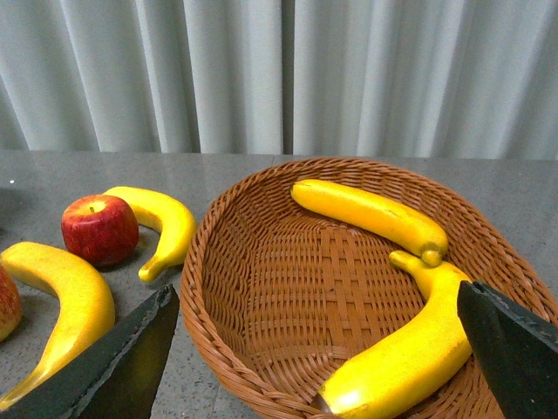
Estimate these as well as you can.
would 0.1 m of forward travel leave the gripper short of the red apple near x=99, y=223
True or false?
true
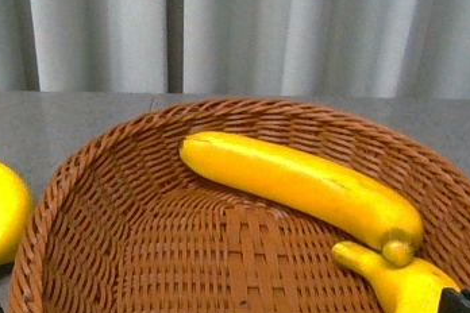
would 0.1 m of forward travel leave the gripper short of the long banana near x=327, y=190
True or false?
true
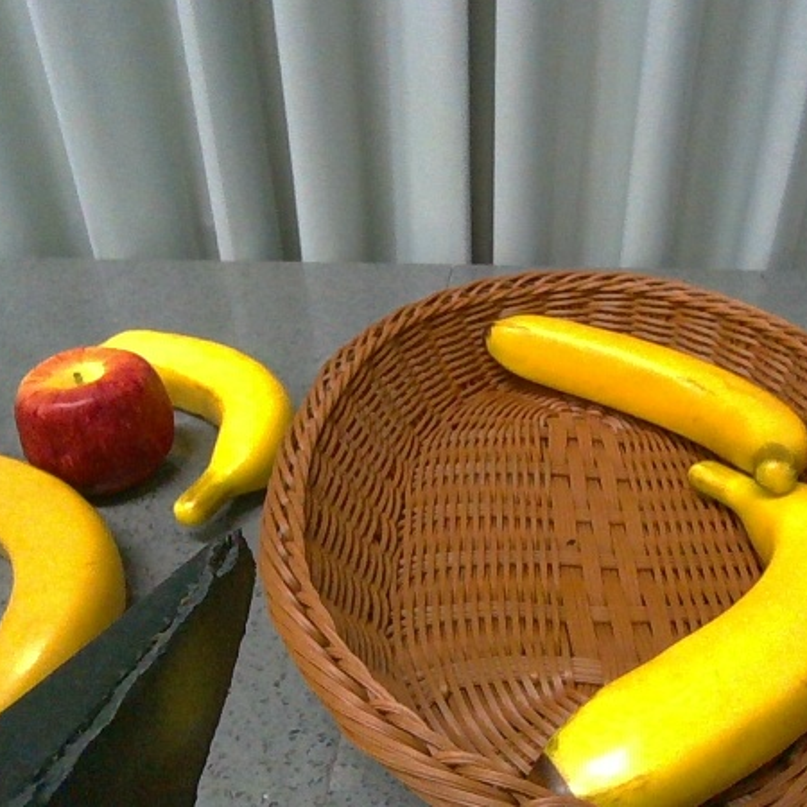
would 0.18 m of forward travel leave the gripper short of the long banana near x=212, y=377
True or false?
true
